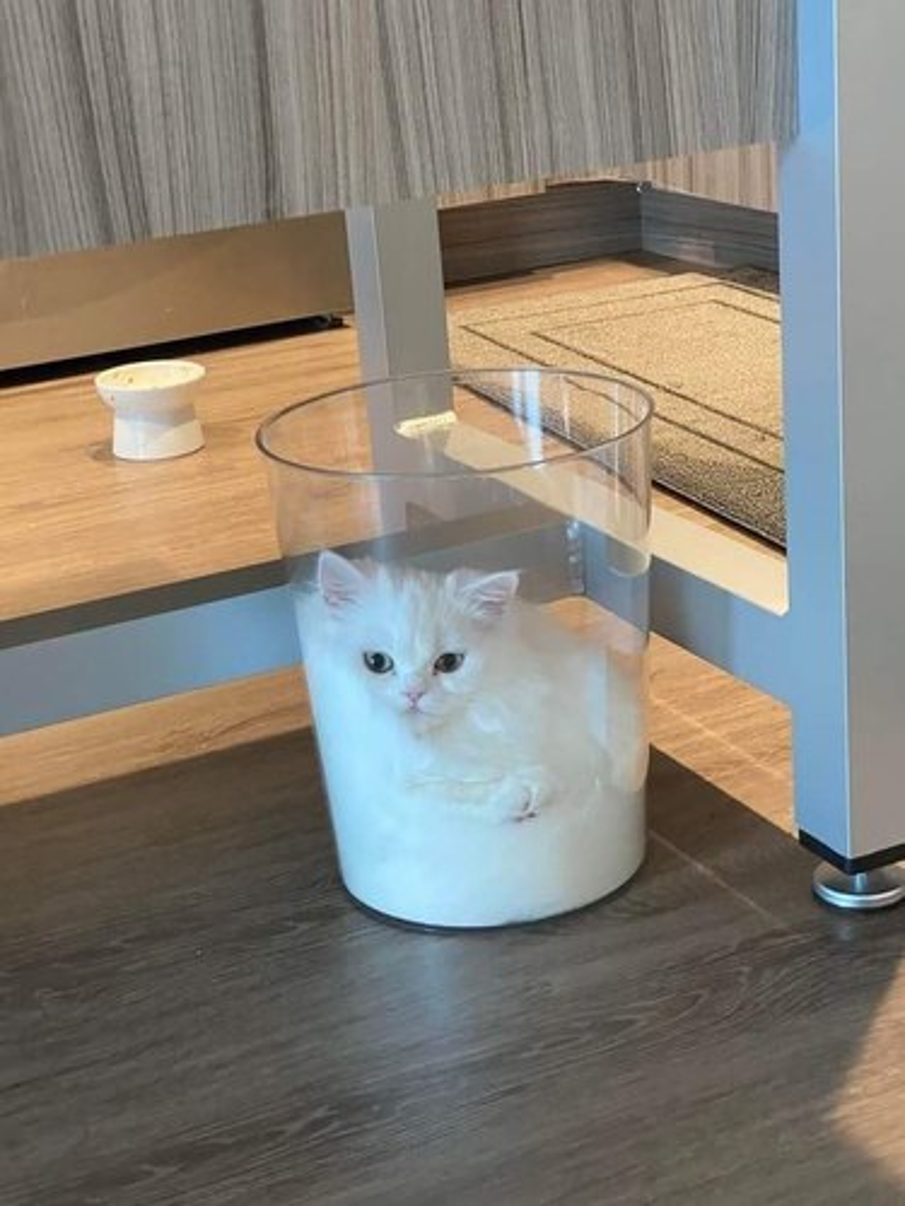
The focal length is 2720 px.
The span of the clear plastic bin near (471, 635) from edge to edge is 0.21 m.
The clear plastic bin near (471, 635) and the white cat near (462, 695) sit about 0.04 m from each other.
In the comparison between the white ceramic bowl near (153, 408) and the white cat near (462, 695), the closer to the camera is the white cat.
In the real world, the longest dimension of the clear plastic bin near (471, 635) is about 0.33 m.
From where the picture was taken, the clear plastic bin near (471, 635) is about 1.61 m away.
